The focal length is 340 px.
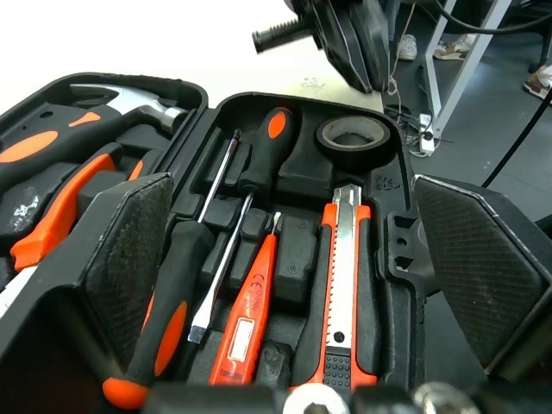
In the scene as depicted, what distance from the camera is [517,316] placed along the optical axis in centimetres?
5.9

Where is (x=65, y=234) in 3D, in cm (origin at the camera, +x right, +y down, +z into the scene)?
(-12.1, 1.6, 19.1)

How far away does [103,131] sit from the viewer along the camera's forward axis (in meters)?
0.24

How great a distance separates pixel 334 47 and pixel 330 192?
0.10 meters

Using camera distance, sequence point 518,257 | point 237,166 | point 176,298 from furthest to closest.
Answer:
point 237,166 > point 176,298 > point 518,257

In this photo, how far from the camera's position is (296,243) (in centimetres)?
18.5

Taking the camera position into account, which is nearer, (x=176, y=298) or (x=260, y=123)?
(x=176, y=298)

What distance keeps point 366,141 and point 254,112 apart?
0.09 metres

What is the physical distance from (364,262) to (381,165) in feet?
0.26

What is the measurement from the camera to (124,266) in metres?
0.07

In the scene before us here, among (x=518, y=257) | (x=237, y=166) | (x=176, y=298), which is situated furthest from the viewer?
(x=237, y=166)

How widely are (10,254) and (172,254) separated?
88mm

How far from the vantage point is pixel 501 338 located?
0.06 meters

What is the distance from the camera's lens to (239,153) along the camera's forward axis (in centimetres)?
23.9

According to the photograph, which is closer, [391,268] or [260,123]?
[391,268]

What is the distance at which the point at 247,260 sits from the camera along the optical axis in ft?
0.60

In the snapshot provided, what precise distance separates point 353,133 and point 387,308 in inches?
5.21

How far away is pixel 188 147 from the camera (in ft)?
0.74

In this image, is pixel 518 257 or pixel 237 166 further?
pixel 237 166

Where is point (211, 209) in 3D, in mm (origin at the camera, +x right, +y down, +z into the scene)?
(-39, 1, 200)

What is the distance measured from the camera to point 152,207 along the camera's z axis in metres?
0.08

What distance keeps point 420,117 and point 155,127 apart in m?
1.39

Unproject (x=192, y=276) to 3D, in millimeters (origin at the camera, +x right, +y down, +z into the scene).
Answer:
(-43, 36, 173)
